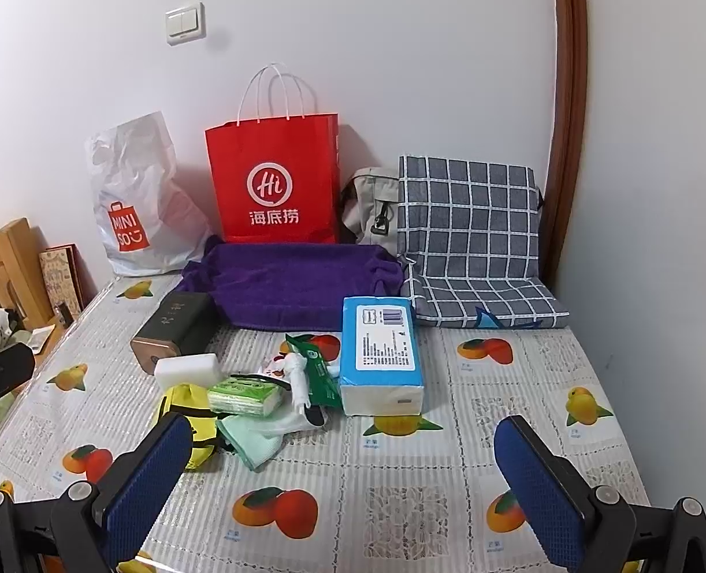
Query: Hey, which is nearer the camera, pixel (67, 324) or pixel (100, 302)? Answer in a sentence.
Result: When pixel (67, 324) and pixel (100, 302) are compared by distance to the camera, the closer is pixel (100, 302).
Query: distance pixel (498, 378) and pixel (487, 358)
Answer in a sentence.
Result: The actual distance between pixel (498, 378) and pixel (487, 358) is close to 3.7 centimetres.
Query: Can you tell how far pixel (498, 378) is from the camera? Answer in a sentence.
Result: Relative to the camera, pixel (498, 378) sits at a depth of 42.9 centimetres.
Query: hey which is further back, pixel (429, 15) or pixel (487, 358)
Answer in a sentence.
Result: Comparing how far pixel (429, 15) and pixel (487, 358) are from the camera, the farther is pixel (429, 15).
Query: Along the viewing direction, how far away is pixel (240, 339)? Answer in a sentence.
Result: Seen from the camera, pixel (240, 339) lies at a depth of 49.9 centimetres.
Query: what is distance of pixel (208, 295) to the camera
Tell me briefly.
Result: In camera coordinates, pixel (208, 295) has a depth of 48.6 centimetres.
